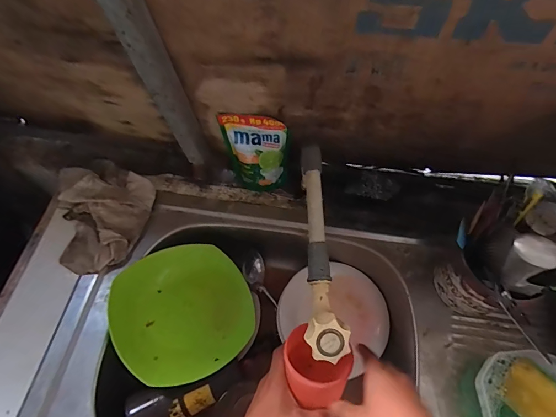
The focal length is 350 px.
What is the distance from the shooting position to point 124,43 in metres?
0.38

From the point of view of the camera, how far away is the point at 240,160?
1.985 ft

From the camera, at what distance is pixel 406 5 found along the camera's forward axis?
0.33m

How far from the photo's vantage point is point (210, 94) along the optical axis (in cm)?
49.5

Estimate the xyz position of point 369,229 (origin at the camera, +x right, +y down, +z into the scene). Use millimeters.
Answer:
(160, 36, 599)

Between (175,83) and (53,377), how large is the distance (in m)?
0.46

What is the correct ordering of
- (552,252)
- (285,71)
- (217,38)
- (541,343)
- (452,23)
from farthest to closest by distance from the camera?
(541,343) → (285,71) → (217,38) → (452,23) → (552,252)

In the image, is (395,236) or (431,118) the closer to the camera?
(431,118)

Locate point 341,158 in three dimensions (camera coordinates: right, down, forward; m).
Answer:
(0.118, -0.093, 0.637)

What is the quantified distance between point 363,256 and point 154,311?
38.7 centimetres

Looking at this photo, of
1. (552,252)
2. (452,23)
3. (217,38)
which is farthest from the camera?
(217,38)

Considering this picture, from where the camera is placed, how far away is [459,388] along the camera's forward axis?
19.32 inches

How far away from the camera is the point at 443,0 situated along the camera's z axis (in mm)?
324

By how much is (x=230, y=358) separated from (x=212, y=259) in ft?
0.56

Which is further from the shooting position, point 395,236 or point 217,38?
point 395,236

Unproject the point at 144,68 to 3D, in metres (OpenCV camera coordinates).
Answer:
(-0.159, -0.168, 0.419)

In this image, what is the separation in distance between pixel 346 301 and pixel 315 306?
0.21m

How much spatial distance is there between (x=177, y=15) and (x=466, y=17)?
0.30 m

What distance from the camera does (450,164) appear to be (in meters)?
0.60

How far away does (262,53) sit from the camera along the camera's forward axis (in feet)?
1.36

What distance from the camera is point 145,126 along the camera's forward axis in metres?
0.63

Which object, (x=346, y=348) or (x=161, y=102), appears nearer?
(x=346, y=348)

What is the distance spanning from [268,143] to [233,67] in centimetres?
15.5
